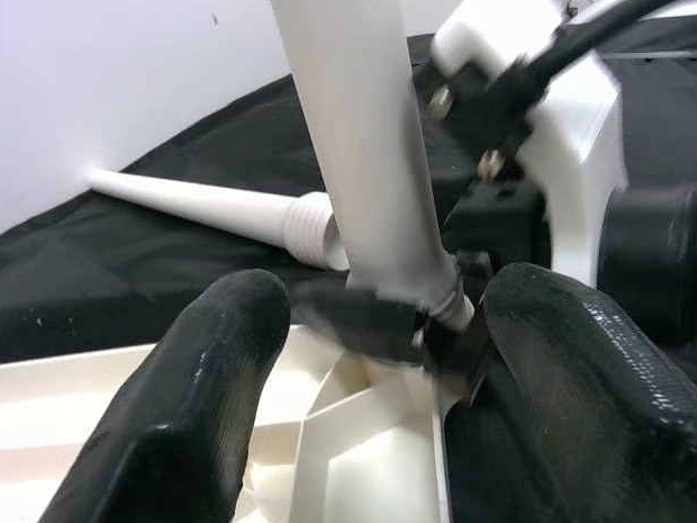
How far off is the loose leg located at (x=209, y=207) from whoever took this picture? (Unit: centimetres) about 31.9 centimetres
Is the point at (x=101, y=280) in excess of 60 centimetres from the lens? no
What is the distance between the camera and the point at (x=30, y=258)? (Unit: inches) about 15.0 inches
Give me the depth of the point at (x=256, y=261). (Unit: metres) about 0.291 metres
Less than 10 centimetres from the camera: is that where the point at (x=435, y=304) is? no
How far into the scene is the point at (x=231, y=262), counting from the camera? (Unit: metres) about 0.296 metres
